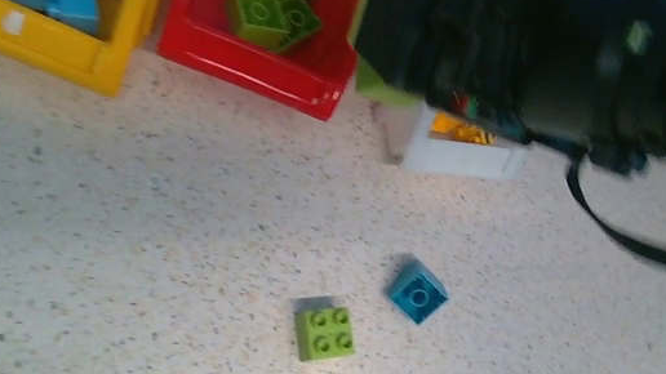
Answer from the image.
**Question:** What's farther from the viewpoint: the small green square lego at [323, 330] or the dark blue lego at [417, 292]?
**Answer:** The dark blue lego sits farther back.

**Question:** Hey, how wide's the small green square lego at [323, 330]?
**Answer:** Close to 1.4 inches.

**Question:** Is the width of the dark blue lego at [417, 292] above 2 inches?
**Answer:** No

